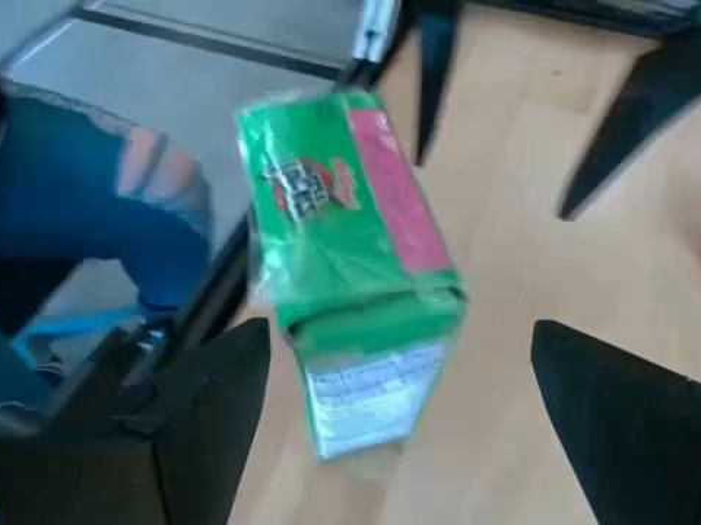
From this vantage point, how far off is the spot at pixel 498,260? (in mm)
about 249 millimeters
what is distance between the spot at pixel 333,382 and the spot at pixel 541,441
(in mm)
about 127 millimeters
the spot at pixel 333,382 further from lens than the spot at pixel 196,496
yes
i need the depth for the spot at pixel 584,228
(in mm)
about 258 millimeters
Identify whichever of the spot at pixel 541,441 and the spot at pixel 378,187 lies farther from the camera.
the spot at pixel 541,441
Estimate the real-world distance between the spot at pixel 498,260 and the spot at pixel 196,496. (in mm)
about 207 millimeters
